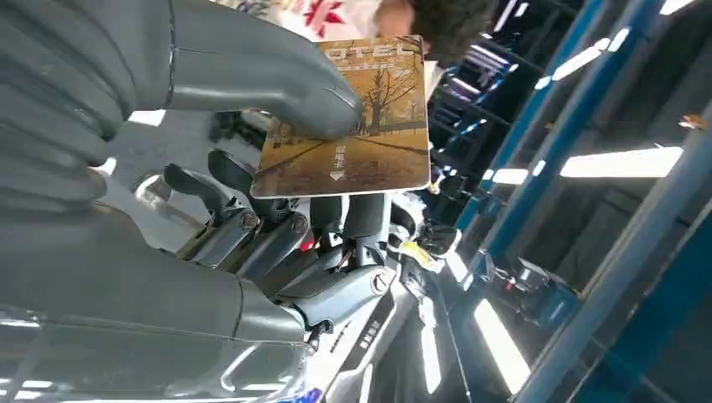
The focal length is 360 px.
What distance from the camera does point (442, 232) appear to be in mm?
2263

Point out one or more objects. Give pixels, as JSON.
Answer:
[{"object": "brown hotel key card", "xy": [382, 154]}]

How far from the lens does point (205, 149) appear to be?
2369mm

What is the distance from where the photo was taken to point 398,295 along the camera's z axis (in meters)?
7.40
